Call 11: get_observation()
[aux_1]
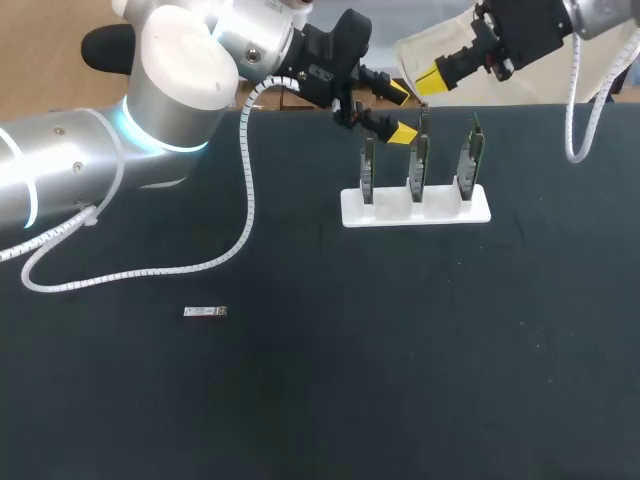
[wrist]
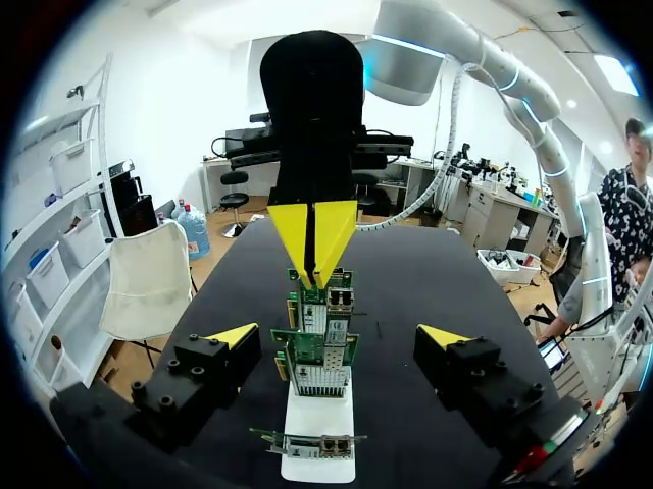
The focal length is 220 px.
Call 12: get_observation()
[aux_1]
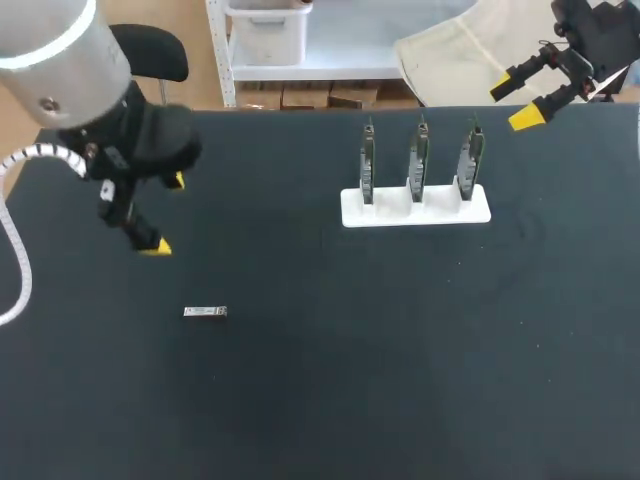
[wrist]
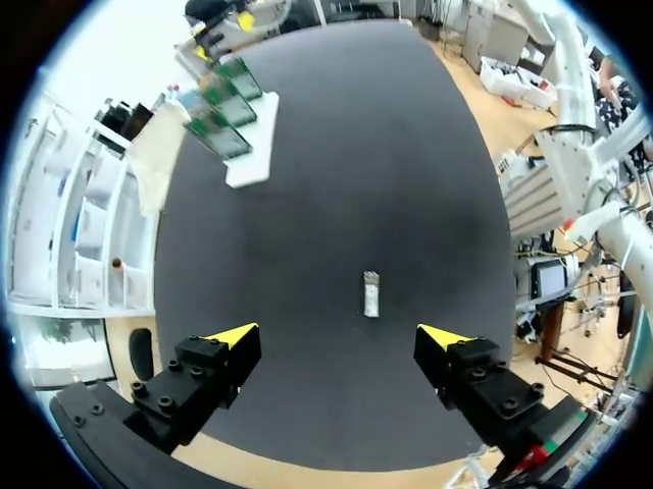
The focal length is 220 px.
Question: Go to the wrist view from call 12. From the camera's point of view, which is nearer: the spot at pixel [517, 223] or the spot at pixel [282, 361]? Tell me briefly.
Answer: The closer one is the spot at pixel [282, 361].

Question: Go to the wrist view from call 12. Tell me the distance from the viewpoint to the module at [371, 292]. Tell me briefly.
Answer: About 0.26m from the camera.

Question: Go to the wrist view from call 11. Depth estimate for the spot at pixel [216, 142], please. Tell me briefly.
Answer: Maybe 2.44m.

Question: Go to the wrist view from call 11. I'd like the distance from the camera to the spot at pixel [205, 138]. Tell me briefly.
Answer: 2.17m or so.

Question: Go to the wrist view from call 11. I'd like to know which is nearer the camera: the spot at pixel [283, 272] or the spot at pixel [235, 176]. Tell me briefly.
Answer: the spot at pixel [283, 272]

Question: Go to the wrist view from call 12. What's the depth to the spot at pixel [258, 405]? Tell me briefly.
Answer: The camera is 0.26m from the spot at pixel [258, 405].

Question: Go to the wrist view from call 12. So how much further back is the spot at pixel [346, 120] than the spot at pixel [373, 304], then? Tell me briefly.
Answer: 0.06m more distance.

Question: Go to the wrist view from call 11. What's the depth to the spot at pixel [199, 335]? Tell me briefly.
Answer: The depth is 0.28m.

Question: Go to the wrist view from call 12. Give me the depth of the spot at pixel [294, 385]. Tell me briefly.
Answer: Roughly 0.26m from the viewpoint.

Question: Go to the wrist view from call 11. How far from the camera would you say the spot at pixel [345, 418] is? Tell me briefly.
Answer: Its depth is about 0.19m.

